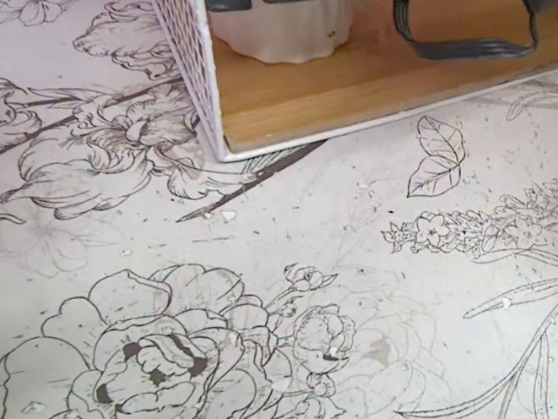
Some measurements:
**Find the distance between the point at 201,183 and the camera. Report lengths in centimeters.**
32.8cm

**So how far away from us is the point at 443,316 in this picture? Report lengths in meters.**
0.268m

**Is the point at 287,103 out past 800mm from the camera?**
No

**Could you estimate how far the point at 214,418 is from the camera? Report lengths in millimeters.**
251mm

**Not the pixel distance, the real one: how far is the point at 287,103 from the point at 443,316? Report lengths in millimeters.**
150mm

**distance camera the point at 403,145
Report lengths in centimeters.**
33.9cm

